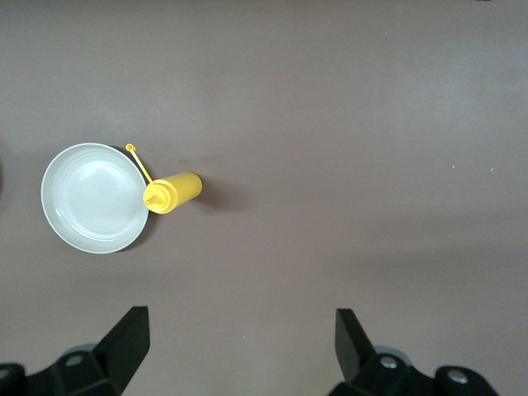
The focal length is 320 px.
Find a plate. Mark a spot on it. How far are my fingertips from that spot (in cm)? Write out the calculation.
Where the fingertips would meet: at (245, 315), depth ≈ 16.4 cm
Plate: at (92, 189), depth ≈ 58.1 cm
Ahead = object depth - fingertip depth = 58.1 - 16.4 = 41.7 cm
Right of the fingertips ≈ -30.7 cm
Down from the fingertips ≈ -7.8 cm
Distance = sqrt(ahead^2 + right^2 + down^2) = sqrt(41.7^2 + (-30.7)^2 + (-7.8)^2) = 52.4 cm
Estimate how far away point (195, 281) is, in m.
0.603
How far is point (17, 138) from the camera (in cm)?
58.0
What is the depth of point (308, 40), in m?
0.526
